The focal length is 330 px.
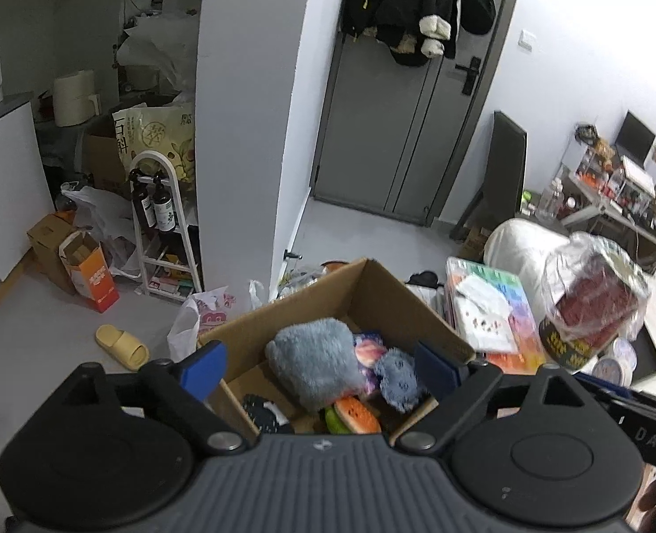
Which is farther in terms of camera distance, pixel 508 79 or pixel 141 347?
pixel 508 79

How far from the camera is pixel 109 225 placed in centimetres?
101.8

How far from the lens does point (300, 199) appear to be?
1478 millimetres

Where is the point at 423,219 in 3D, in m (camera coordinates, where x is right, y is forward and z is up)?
(0.572, 1.912, 0.281)

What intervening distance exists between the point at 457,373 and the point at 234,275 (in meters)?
1.05

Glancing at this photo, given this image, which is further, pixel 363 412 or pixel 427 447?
pixel 363 412

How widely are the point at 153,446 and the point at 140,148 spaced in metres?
0.96

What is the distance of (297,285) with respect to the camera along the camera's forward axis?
1.23 meters

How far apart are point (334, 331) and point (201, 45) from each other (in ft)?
2.36

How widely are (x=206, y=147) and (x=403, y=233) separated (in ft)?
4.28

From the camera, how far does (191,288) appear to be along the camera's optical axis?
1.20 metres

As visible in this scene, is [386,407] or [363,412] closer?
[363,412]

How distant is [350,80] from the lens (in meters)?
1.45

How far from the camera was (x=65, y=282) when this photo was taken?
1008 mm

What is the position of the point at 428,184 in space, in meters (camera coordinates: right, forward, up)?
(0.571, 1.762, 0.464)

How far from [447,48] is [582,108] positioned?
91.3cm

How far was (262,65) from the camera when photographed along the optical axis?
24.96 inches

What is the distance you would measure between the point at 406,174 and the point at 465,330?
1551 mm

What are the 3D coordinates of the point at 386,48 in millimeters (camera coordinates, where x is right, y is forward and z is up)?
(286, 1303, 1038)

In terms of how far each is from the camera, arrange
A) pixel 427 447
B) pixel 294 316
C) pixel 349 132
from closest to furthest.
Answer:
pixel 427 447, pixel 294 316, pixel 349 132

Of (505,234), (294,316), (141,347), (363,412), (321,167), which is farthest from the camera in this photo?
(321,167)

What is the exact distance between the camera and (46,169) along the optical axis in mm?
1153

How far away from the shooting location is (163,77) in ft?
4.87
